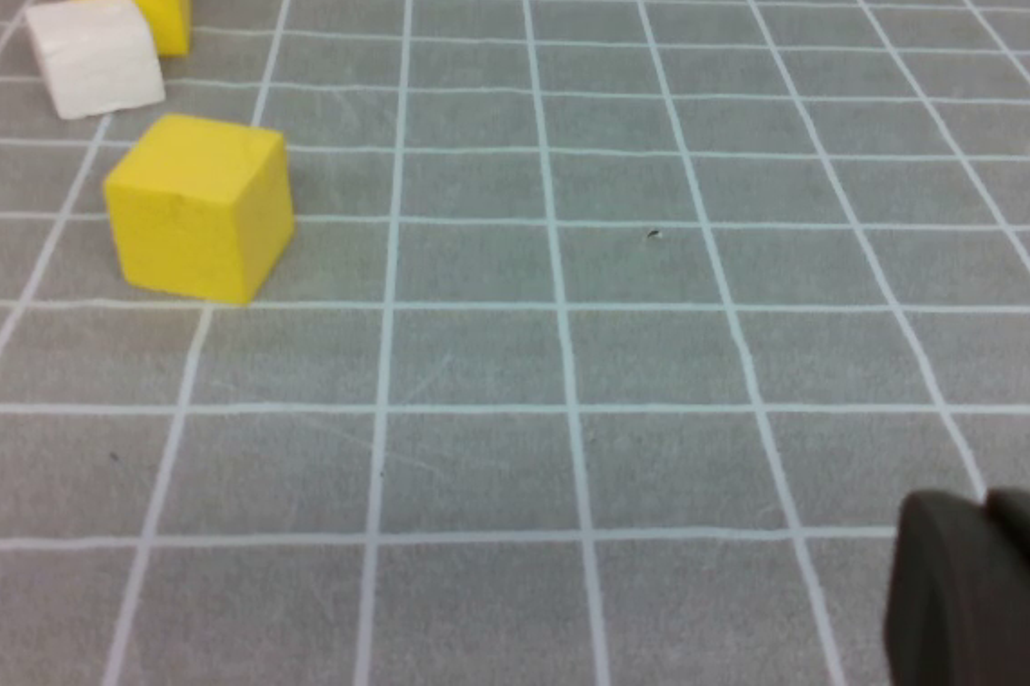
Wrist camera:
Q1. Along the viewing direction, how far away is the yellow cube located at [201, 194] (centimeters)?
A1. The yellow cube located at [201, 194] sits about 28.2 cm away.

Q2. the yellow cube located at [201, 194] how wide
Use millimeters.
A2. Probably around 54 mm.

